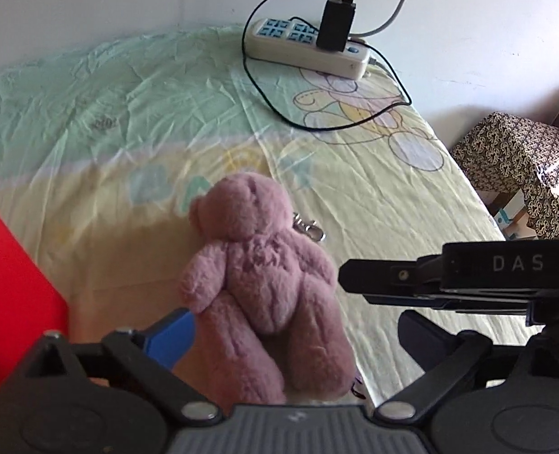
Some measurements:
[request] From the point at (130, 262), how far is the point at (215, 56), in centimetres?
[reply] 31.6cm
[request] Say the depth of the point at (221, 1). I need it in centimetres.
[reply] 43.8cm
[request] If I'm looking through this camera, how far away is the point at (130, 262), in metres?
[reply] 0.223m
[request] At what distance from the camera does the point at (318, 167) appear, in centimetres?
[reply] 30.1cm
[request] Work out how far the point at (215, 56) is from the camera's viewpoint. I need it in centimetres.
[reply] 40.9cm
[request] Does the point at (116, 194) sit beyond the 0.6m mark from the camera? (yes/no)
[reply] no
